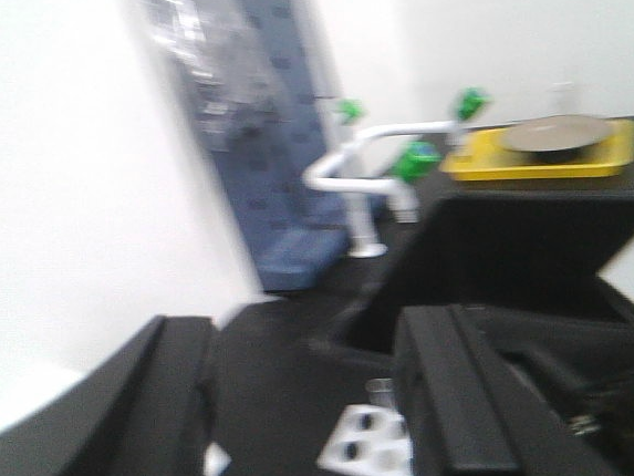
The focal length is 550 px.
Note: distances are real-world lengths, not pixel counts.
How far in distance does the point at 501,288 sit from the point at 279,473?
25.13 inches

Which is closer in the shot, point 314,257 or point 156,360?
point 156,360

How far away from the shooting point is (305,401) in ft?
2.21

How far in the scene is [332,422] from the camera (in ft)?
2.08

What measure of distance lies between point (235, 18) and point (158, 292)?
0.44 metres

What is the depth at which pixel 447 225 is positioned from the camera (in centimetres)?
109.9

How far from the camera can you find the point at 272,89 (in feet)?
2.78

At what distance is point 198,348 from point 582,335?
2.815 ft

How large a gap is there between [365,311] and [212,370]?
0.73 m

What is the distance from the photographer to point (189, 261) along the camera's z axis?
829 mm

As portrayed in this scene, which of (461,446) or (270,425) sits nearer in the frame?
(461,446)

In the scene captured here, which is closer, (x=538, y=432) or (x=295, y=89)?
(x=538, y=432)

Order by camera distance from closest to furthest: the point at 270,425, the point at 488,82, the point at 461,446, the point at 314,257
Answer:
the point at 461,446 < the point at 270,425 < the point at 314,257 < the point at 488,82

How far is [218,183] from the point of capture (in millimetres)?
847

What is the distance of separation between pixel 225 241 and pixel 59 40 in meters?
0.38

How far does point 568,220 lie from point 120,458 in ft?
3.29

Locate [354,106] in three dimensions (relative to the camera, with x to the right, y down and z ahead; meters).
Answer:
(0.062, -0.219, 0.901)

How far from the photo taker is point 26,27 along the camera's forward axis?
0.61 m

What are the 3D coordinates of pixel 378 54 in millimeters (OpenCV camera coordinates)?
(156, -462, 1358)

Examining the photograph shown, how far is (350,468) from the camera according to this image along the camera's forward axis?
448 millimetres

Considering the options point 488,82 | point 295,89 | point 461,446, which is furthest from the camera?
point 488,82

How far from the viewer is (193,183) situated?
0.83 metres

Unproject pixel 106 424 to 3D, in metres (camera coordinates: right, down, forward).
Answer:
(-0.029, 0.026, 0.077)
